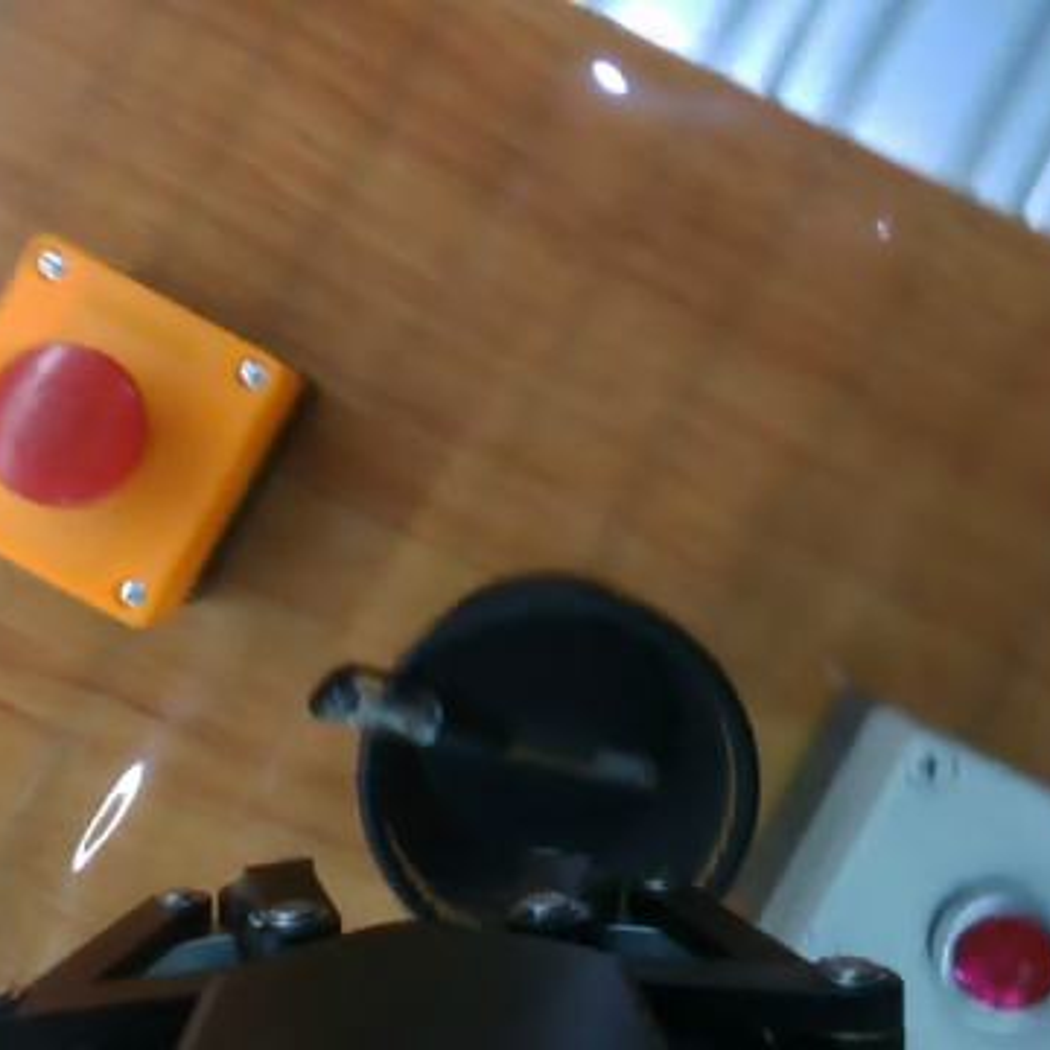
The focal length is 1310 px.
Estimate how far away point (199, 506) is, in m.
0.328
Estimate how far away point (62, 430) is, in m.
0.307
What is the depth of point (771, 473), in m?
0.385
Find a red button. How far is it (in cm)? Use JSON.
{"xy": [100, 436], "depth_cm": 30.8}
